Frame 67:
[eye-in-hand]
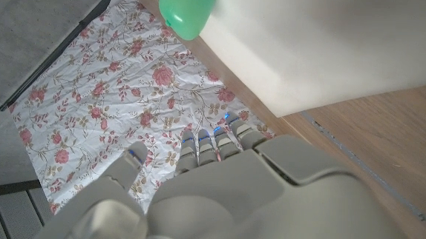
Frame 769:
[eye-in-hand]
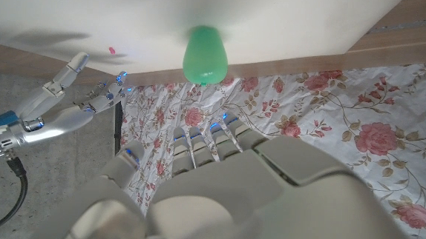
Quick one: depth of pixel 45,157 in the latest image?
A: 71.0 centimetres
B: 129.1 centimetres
A
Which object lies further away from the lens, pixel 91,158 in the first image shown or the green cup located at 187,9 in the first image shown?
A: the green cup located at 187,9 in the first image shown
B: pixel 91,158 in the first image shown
B
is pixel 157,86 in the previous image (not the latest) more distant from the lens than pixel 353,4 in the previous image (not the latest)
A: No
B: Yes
B
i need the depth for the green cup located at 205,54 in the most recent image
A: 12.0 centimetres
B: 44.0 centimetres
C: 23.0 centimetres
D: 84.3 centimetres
C
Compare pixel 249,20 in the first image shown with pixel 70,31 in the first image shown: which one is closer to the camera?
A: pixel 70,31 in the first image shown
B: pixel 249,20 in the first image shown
B
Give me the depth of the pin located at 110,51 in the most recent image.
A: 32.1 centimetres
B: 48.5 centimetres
A
